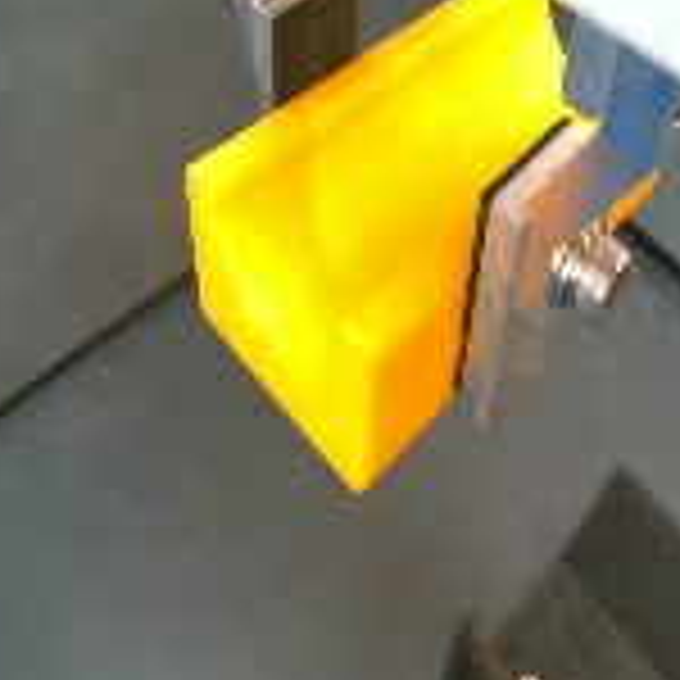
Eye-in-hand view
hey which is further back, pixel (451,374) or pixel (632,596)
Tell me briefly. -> Between pixel (451,374) and pixel (632,596), the greater distance from the camera belongs to pixel (632,596).
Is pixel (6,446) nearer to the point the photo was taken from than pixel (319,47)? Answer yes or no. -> No
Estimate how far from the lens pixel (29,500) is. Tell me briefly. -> Seen from the camera, pixel (29,500) lies at a depth of 12.6 inches.
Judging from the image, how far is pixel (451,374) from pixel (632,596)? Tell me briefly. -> The actual distance between pixel (451,374) and pixel (632,596) is close to 7.7 inches.
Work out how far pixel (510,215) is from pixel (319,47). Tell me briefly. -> Measured in 3D, the distance from pixel (510,215) to pixel (319,47) is 2.3 inches.
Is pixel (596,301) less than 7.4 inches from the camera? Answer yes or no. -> Yes
